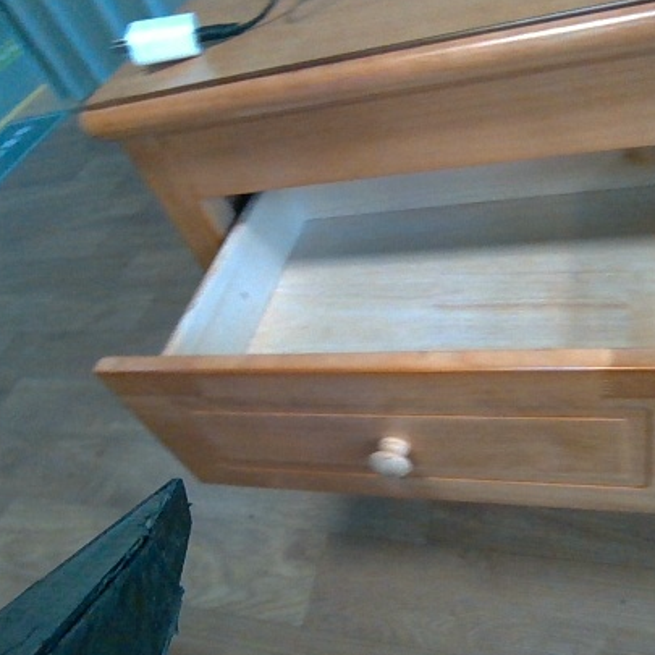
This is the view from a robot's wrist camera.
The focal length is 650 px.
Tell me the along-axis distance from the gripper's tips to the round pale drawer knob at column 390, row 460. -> I'd say 8.5in.
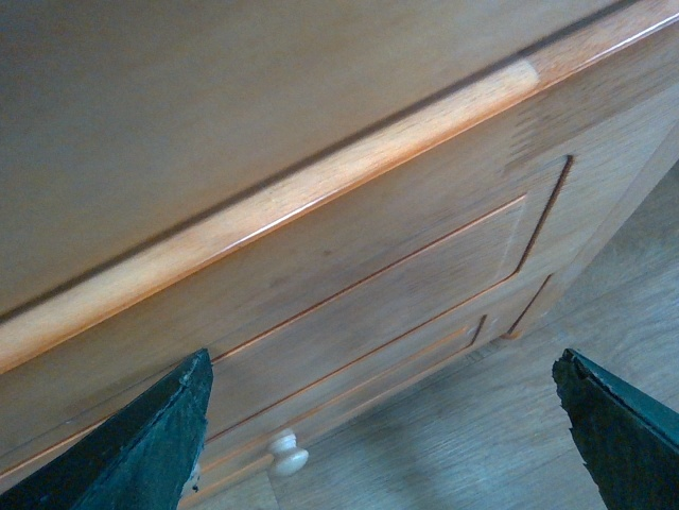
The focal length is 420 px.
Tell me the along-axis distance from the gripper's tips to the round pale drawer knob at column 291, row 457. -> I'd say 3.4in.
